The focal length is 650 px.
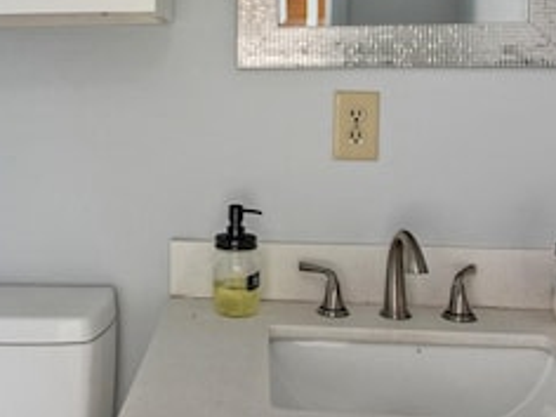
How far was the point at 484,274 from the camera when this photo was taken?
1301mm

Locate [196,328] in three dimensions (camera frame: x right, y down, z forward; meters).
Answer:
(-0.14, 0.19, 1.13)

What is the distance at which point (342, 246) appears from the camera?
1291 mm

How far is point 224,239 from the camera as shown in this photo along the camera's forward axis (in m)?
1.15

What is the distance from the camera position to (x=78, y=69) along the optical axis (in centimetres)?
123

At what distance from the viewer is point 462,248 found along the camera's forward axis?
1.30m

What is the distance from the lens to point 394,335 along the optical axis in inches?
45.7

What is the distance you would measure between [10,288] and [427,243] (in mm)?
805

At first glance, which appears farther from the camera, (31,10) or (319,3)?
(319,3)

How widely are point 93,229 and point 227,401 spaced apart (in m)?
0.54

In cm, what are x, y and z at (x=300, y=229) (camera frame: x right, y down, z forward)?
(3, 3, 129)

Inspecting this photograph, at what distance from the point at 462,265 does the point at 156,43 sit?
2.31 feet

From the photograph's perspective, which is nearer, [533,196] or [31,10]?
[31,10]

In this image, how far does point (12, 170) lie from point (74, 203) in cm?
14

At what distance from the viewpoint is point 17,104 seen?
1.23m

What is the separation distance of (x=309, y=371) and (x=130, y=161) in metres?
0.50

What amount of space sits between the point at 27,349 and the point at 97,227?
27 cm

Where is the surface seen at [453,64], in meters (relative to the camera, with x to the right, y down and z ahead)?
(0.31, -0.27, 1.24)

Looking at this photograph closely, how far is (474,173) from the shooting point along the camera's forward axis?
4.24 ft

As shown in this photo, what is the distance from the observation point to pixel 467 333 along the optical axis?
3.87 feet

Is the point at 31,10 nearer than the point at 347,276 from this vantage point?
Yes
